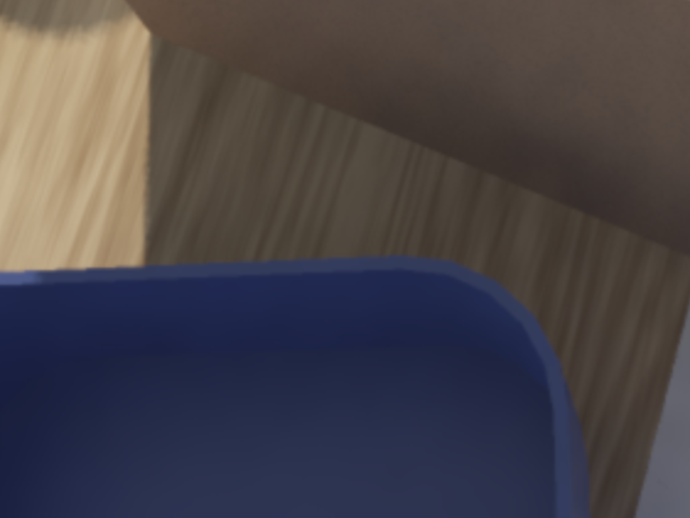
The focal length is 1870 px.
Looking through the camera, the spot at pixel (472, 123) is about 44.2 centimeters away.
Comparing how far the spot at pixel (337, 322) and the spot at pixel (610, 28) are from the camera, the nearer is the spot at pixel (610, 28).
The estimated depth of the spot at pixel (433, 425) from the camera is 46.4 centimeters.
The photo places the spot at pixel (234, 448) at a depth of 47.1 centimeters.
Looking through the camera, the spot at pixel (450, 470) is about 46.0 centimeters away.
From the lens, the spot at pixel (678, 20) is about 31.6 centimeters away.
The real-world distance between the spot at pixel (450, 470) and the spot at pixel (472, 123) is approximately 8.6 centimeters.
